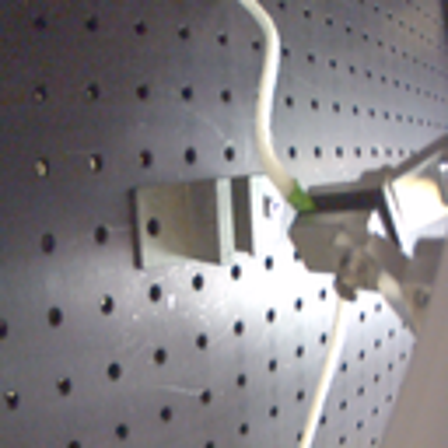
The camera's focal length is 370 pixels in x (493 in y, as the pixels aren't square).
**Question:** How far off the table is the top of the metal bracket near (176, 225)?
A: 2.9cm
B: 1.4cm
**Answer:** A: 2.9cm

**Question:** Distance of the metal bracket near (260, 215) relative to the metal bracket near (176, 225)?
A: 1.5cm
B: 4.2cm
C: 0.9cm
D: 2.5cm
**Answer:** B: 4.2cm

